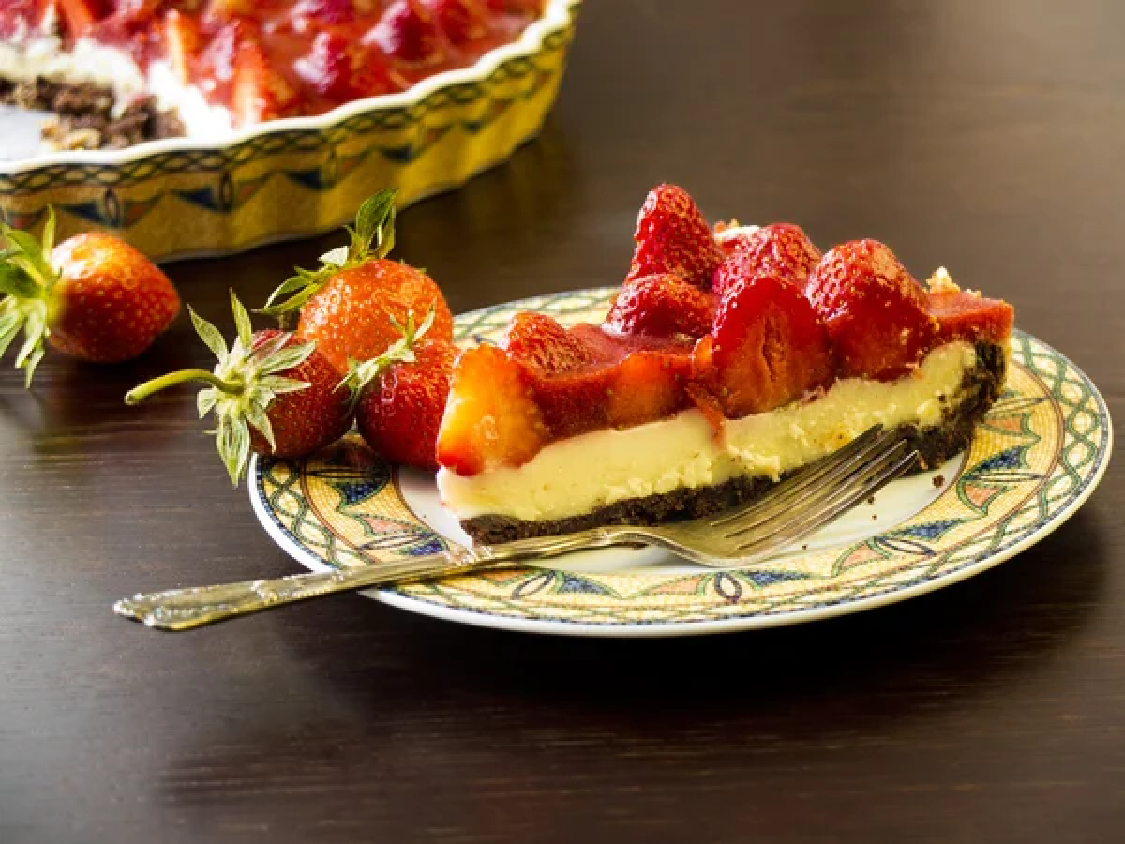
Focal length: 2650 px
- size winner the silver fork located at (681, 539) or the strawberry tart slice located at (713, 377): The silver fork.
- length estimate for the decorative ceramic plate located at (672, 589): 179 mm.
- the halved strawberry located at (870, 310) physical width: 24 mm.
